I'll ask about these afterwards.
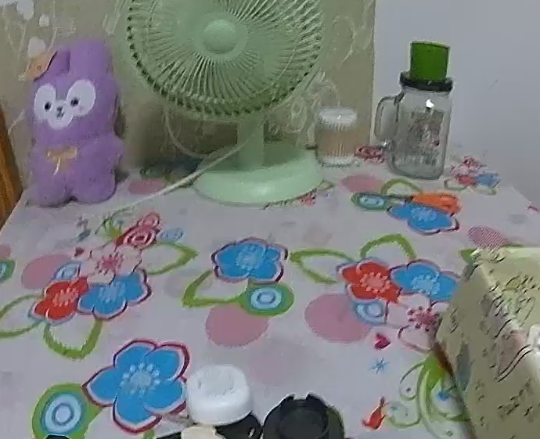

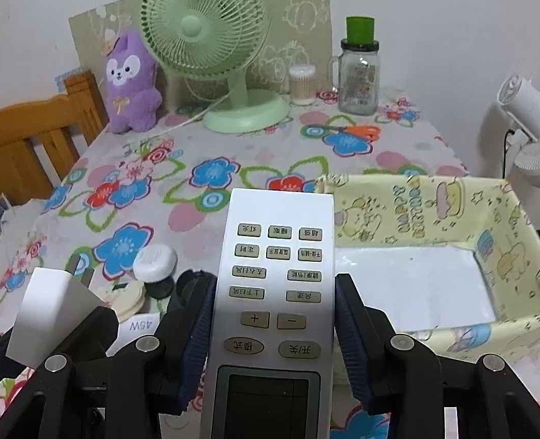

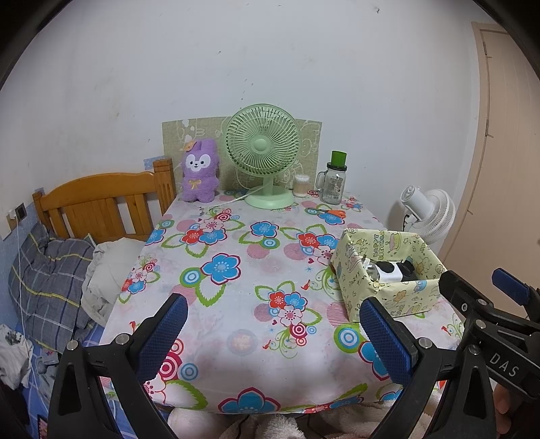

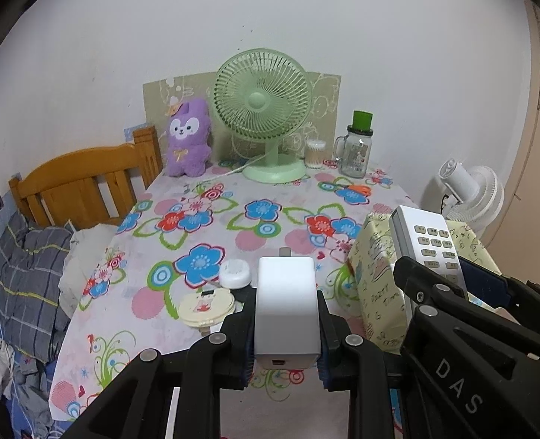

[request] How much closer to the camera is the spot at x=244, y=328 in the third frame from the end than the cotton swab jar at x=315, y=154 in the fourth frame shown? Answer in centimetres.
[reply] 52.7
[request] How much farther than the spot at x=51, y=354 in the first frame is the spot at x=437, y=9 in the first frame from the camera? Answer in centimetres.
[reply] 30.7
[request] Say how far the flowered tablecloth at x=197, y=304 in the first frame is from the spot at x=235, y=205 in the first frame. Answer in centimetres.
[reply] 19.4
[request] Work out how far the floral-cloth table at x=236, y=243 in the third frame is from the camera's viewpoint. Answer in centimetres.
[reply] 49.5
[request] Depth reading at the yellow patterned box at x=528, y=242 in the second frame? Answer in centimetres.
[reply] 19.8
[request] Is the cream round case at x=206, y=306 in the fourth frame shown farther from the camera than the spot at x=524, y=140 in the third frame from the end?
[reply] No.
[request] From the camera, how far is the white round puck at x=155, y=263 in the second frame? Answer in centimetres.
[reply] 31.6
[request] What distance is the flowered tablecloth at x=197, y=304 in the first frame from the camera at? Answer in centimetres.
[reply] 42.0
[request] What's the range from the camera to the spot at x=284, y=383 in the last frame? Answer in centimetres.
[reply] 19.8
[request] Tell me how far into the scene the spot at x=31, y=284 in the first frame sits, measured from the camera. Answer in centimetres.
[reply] 45.9
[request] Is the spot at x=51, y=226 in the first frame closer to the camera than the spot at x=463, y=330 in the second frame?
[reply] No.
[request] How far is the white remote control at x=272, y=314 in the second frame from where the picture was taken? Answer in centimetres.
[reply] 10.7
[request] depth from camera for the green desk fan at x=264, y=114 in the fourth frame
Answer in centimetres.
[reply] 43.4
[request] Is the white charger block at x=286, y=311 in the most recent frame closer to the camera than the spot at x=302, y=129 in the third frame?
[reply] Yes.
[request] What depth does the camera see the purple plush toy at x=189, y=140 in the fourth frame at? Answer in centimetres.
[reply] 56.5
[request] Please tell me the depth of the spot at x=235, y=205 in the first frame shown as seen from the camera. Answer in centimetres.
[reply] 58.9
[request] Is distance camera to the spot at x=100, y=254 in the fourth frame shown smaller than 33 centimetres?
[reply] No.
